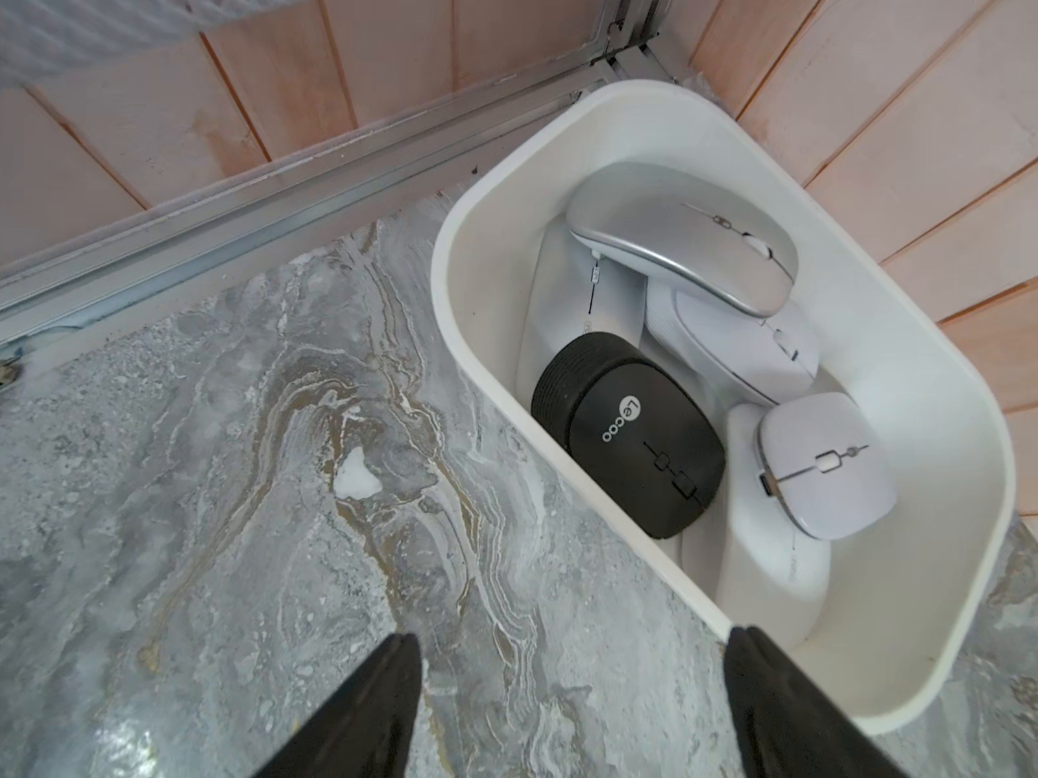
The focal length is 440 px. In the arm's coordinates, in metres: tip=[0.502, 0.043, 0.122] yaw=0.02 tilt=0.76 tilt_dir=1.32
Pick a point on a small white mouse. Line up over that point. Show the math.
Small white mouse: pixel (828, 465)
Where the gripper would land: (515, 579)
Error right in the image ≈ 0.122 m
Error up in the image ≈ 0.045 m
Image right, in the arm's axes = (cos(yaw), sin(yaw)) = (cos(0.02), sin(0.02)) = (1.000, 0.020)
Image up, in the arm's axes = (-sin(yaw), cos(yaw)) = (-0.020, 1.000)
Move = error right * image right + error up * image up = 0.122 * (1.000, 0.020) + 0.045 * (-0.020, 1.000) = (0.121, 0.047) m
New position = tip + move = (0.502, 0.043) + (0.121, 0.047) = (0.623, 0.090) m
Distance to move = sqrt(0.121^2 + 0.047^2) = 0.130 m
Lined up before moving (within 0.02 m)? 0.130 >= 0.02, so no
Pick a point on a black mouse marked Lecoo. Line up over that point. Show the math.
Black mouse marked Lecoo: pixel (630, 434)
Where the gripper would land: (515, 579)
Error right in the image ≈ 0.040 m
Error up in the image ≈ 0.056 m
Image right, in the arm's axes = (cos(yaw), sin(yaw)) = (cos(0.02), sin(0.02)) = (1.000, 0.020)
Image up, in the arm's axes = (-sin(yaw), cos(yaw)) = (-0.020, 1.000)
Move = error right * image right + error up * image up = 0.040 * (1.000, 0.020) + 0.056 * (-0.020, 1.000) = (0.039, 0.057) m
New position = tip + move = (0.502, 0.043) + (0.039, 0.057) = (0.541, 0.100) m
Distance to move = sqrt(0.039^2 + 0.057^2) = 0.069 m
Lined up before moving (within 0.02 m)? 0.069 >= 0.02, so no
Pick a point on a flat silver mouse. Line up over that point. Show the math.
Flat silver mouse: pixel (683, 236)
Where the gripper would land: (515, 579)
Error right in the image ≈ 0.065 m
Error up in the image ≈ 0.141 m
Image right, in the arm's axes = (cos(yaw), sin(yaw)) = (cos(0.02), sin(0.02)) = (1.000, 0.020)
Image up, in the arm's axes = (-sin(yaw), cos(yaw)) = (-0.020, 1.000)
Move = error right * image right + error up * image up = 0.065 * (1.000, 0.020) + 0.141 * (-0.020, 1.000) = (0.062, 0.142) m
New position = tip + move = (0.502, 0.043) + (0.062, 0.142) = (0.564, 0.185) m
Distance to move = sqrt(0.062^2 + 0.142^2) = 0.155 m
Lined up before moving (within 0.02 m)? 0.155 >= 0.02, so no
